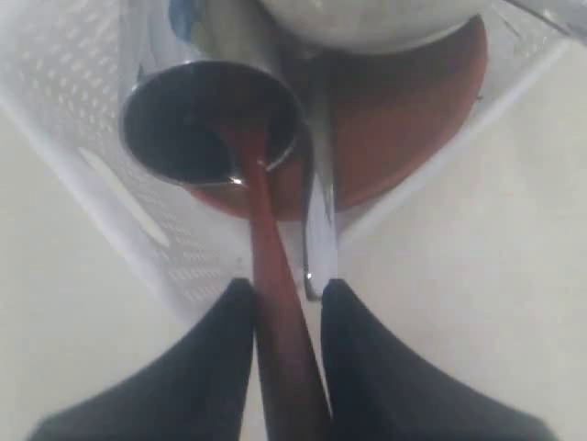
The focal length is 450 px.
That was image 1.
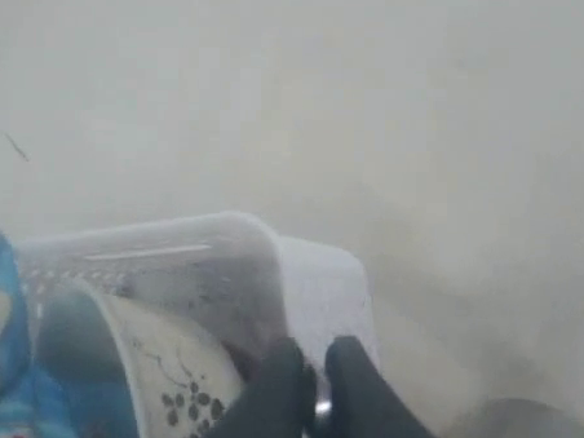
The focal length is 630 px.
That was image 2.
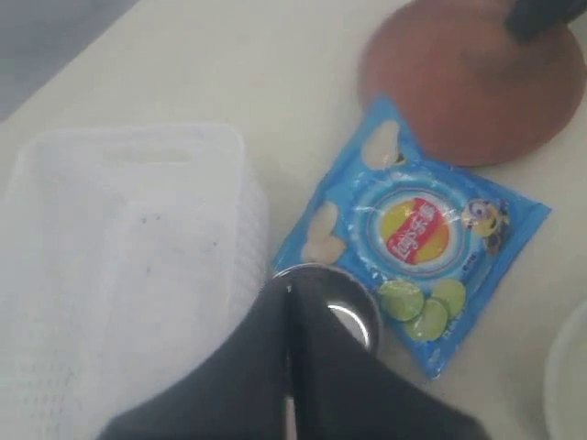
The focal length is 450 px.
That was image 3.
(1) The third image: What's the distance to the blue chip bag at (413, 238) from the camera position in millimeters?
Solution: 262
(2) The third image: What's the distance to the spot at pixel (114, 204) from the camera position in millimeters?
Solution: 346
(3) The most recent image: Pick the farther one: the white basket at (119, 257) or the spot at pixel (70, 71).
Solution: spot at pixel (70, 71)
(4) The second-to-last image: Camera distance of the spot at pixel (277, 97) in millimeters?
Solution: 281
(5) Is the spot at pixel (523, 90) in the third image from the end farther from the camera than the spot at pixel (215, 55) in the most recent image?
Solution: no
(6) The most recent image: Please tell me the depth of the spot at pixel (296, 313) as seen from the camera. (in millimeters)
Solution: 95
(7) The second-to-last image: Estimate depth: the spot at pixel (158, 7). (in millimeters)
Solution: 314
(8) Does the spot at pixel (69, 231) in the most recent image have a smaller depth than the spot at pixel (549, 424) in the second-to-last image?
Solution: no
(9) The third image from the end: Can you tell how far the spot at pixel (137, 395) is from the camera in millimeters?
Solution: 63
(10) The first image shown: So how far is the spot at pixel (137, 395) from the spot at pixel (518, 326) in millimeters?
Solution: 209
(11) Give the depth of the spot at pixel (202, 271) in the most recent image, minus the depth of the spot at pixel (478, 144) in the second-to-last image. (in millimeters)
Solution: 84
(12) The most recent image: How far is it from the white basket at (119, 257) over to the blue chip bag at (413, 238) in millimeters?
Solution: 217
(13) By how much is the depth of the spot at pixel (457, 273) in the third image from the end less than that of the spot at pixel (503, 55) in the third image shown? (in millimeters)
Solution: 107
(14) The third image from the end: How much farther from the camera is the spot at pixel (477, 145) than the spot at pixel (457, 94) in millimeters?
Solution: 67
